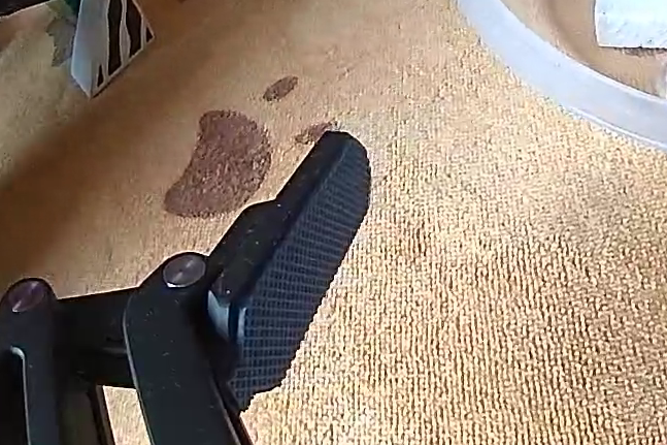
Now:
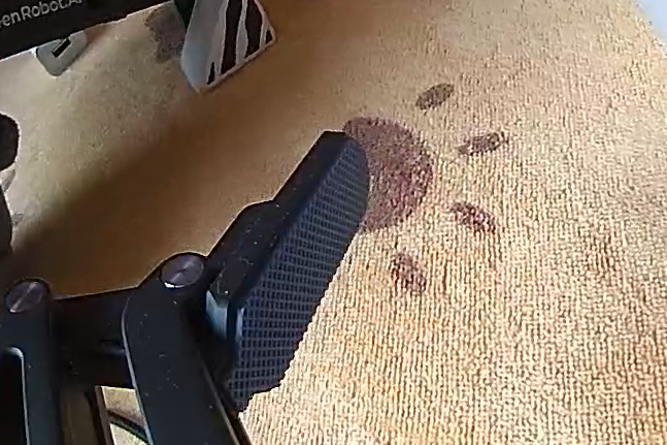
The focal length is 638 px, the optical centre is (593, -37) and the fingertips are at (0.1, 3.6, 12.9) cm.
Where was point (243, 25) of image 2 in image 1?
[125, 26]
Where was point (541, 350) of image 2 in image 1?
[351, 332]
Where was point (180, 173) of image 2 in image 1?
[66, 168]
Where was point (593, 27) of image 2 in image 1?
[432, 19]
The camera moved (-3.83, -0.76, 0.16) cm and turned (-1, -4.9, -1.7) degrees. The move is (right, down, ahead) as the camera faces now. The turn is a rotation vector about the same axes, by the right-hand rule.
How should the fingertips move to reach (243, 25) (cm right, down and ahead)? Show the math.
In image 1: (125, 26)
Lens distortion: too large to triangulate
Depth by eye ~ 22.0 cm
Right of the camera ~ -13.6 cm
Down from the camera ~ 2.4 cm
From the fingertips = (right, down, depth) - fingertips = (-13.6, 2.4, 22.0) - (0.1, 3.6, 12.9) = (-13.7, -1.2, 9.1) cm
Would closing now pinch that exact spot? no
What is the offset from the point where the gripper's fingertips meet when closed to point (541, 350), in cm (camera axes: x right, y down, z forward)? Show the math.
In image 1: (351, 332)
Lens distortion: too large to triangulate
Depth by eye ~ 13.5 cm
Right of the camera ~ -1.3 cm
Down from the camera ~ 9.4 cm
From the fingertips = (right, down, depth) - fingertips = (-1.3, 9.4, 13.5) - (0.1, 3.6, 12.9) = (-1.4, 5.8, 0.6) cm
Would closing now pinch that exact spot? no
